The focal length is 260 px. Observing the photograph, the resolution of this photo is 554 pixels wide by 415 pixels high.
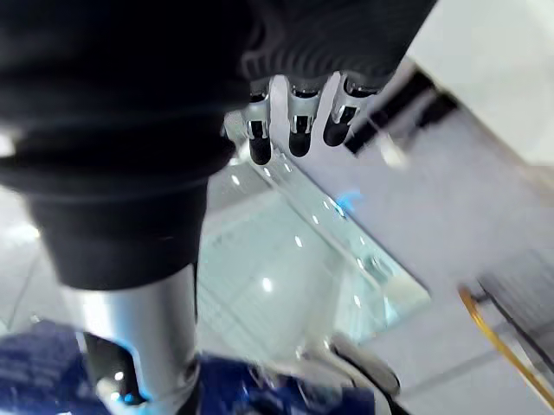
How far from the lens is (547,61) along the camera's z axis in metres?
0.318

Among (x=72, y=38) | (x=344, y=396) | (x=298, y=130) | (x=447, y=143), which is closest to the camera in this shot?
(x=72, y=38)

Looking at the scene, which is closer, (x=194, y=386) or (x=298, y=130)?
(x=194, y=386)

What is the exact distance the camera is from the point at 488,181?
0.544m

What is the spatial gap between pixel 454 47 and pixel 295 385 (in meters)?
0.486

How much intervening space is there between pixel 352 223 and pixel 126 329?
638 mm

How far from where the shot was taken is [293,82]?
106mm

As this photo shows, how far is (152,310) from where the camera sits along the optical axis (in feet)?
0.204

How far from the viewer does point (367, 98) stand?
129mm

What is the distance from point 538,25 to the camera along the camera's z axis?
30.0 cm

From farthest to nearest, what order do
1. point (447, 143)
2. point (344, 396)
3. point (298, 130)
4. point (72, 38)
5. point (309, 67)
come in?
point (447, 143), point (344, 396), point (298, 130), point (309, 67), point (72, 38)

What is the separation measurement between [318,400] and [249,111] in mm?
199

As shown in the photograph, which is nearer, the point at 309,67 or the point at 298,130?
the point at 309,67

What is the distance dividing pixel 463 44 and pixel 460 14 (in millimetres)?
39

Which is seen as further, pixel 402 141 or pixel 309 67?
pixel 402 141

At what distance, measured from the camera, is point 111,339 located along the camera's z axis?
0.201ft

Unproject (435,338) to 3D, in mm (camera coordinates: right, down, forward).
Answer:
(435, 323, 689)

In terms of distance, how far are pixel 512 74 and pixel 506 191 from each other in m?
0.264

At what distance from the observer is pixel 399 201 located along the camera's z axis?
0.607 metres

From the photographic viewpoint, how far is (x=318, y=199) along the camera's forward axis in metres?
0.658

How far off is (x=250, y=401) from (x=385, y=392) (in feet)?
0.455

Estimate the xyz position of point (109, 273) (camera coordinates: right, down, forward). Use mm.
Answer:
(-34, 12, 56)

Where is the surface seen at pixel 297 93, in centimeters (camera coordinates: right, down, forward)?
(1.4, -6.3, 13.4)
